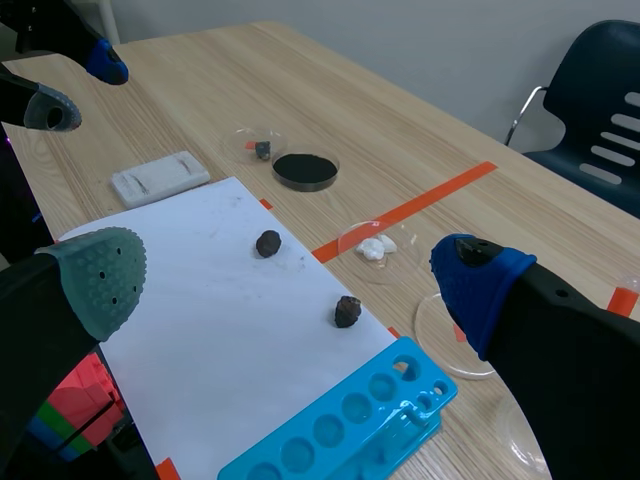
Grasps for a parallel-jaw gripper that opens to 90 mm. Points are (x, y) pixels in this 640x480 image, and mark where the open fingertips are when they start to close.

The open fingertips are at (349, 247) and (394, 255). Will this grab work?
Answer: No

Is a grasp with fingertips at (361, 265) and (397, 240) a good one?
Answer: Yes

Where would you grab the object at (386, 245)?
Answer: [[358, 235], [394, 266]]

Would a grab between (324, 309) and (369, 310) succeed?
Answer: Yes

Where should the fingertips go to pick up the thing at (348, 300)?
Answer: [[324, 309], [369, 320]]

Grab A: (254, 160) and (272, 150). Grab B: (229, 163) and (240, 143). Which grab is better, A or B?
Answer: A

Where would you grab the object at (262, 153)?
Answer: [[248, 154], [278, 154]]

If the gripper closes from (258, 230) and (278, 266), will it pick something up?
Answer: Yes

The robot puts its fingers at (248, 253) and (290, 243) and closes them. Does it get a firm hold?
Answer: Yes

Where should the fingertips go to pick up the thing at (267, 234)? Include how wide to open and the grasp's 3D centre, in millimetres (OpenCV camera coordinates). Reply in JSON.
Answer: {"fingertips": [[247, 247], [290, 246]], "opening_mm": 45, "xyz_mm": [-61, 10, 414]}

